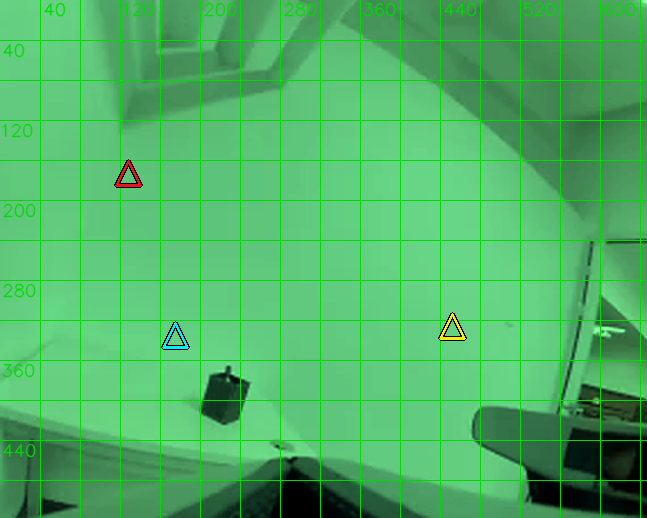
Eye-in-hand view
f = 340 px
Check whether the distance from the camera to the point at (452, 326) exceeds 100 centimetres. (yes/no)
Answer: yes
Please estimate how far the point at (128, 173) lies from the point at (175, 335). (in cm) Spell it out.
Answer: sixty-five centimetres
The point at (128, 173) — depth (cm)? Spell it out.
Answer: one hundred eighteen centimetres
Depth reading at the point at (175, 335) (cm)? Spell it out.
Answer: one hundred twenty-two centimetres
